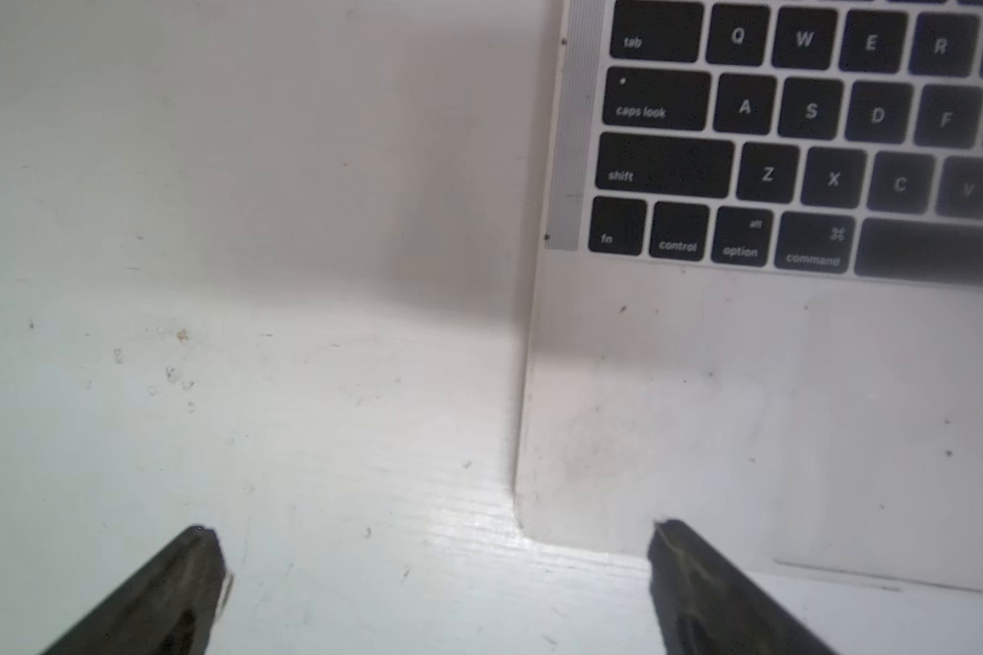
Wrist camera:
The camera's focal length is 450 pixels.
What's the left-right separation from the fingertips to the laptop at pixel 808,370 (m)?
Approximately 0.116 meters to the right.

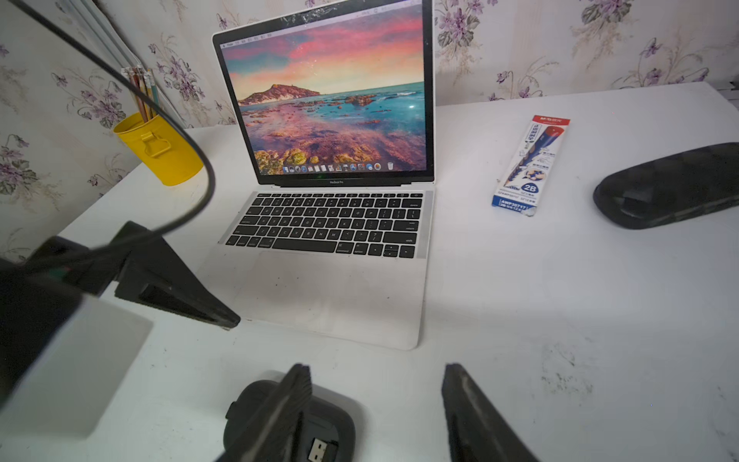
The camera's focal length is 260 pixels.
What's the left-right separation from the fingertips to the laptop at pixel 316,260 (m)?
Approximately 0.069 meters to the left.

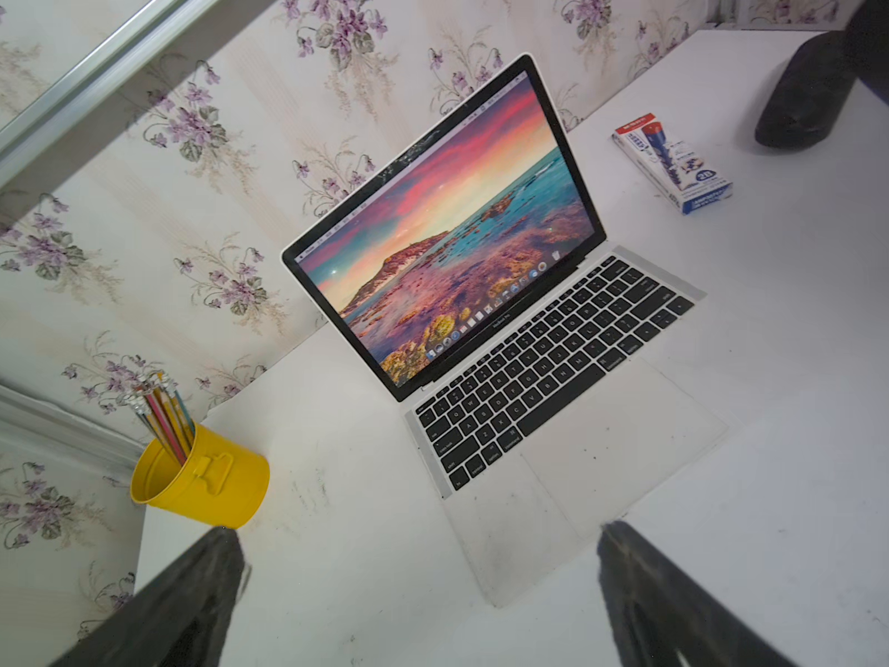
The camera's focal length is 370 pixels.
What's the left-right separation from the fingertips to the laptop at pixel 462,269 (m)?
Approximately 0.044 meters to the right.

